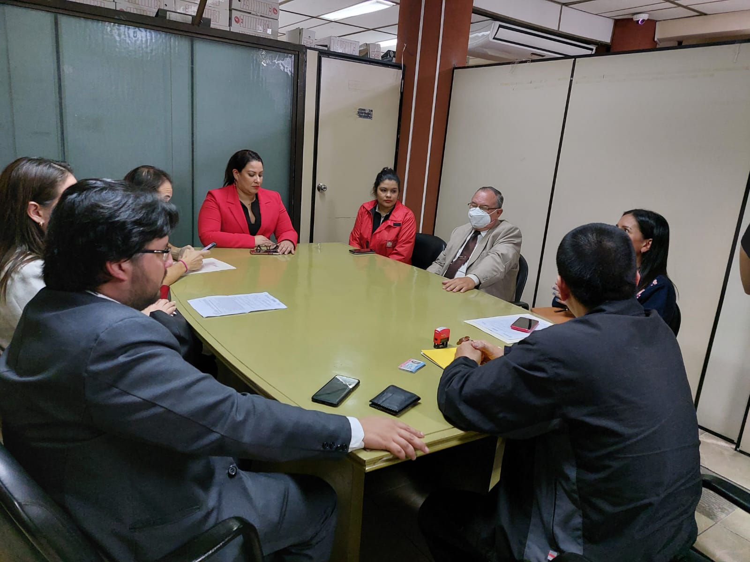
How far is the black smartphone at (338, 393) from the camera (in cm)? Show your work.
Edges: (311, 400), (359, 380)
Real span across the view ≈ 14.1 cm
Apparent span = √((359 - 311)² + (400 - 380)²) = 52 px
Focal length ≈ 500 px
Depth = focal length · real span / apparent span = 500 · 14.1 / 52 = 135.6 cm
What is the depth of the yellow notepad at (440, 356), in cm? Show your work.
Edges: (421, 354), (455, 351)
Real span across the view ≈ 11.4 cm
Apparent span = √((455 - 421)² + (354 - 351)²) = 34 px
Depth = focal length · real span / apparent span = 500 · 11.4 / 34 = 167.6 cm
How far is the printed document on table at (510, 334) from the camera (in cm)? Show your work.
Edges: (464, 321), (552, 323)
Real span across the view ≈ 34.9 cm
Apparent span = √((552 - 464)² + (323 - 321)²) = 88 px
Depth = focal length · real span / apparent span = 500 · 34.9 / 88 = 198.3 cm
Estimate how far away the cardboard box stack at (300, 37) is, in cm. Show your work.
Edges: (286, 33), (315, 39)
Real span across the view ≈ 23.9 cm
Apparent span = √((315 - 286)² + (39 - 33)²) = 30 px
Depth = focal length · real span / apparent span = 500 · 23.9 / 30 = 398.3 cm
